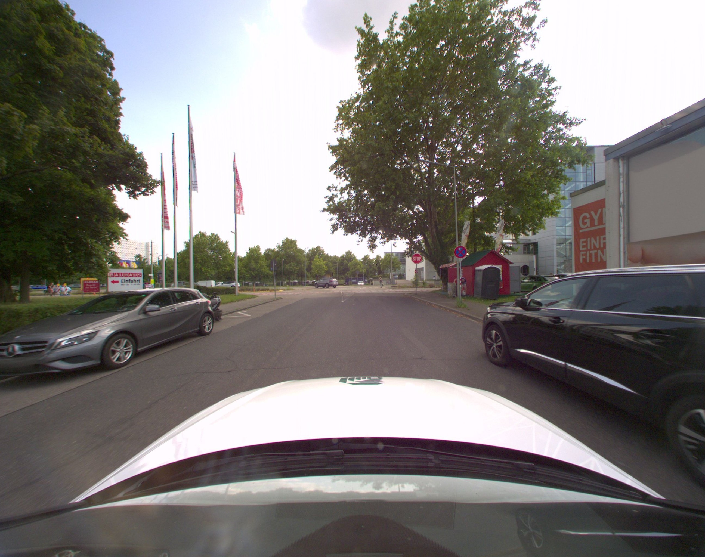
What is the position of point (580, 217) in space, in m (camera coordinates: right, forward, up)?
(13.68, 16.17, 3.61)

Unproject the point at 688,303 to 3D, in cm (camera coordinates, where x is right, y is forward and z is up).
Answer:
(273, 218, -22)

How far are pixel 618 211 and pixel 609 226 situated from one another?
71 cm

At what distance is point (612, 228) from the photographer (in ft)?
39.1

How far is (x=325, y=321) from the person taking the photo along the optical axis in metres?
9.10

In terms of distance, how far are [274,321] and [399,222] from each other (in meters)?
20.6

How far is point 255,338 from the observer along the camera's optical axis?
22.3 ft

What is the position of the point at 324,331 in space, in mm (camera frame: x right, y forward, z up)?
(-917, 7461, -1529)

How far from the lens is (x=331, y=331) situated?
7.42 meters

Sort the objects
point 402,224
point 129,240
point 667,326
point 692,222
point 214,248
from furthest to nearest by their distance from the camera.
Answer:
point 214,248
point 402,224
point 129,240
point 692,222
point 667,326

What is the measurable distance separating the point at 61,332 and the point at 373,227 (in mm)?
24240

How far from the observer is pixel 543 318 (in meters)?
3.51

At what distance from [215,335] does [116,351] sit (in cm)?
276

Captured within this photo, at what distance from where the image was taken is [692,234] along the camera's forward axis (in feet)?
30.5

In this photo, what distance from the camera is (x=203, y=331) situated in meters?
7.46

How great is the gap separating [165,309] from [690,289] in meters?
8.23

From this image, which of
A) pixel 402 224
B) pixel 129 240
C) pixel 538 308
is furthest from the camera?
pixel 402 224

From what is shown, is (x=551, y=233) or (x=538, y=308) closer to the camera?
(x=538, y=308)

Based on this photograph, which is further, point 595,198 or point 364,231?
point 364,231

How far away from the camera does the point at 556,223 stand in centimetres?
5376

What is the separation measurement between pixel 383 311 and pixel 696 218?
1143cm

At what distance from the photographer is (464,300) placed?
15.2 meters

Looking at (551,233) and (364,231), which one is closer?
(364,231)
